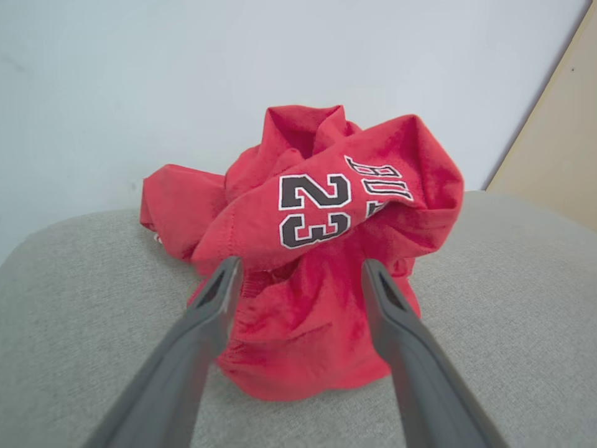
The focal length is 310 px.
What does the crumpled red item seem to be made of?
Soft cloth or fabric

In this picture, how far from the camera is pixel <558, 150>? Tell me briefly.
About 925 mm.

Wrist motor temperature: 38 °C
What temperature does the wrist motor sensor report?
The wrist motor sensor reports 38 °C.

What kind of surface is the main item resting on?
It is resting on a grey, fabric-like surface with a pale wall behind it.

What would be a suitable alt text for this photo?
A crumpled red garment with black and white lettering lies in front of two gripper fingers.

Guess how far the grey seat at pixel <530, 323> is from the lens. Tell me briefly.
About 265 mm.

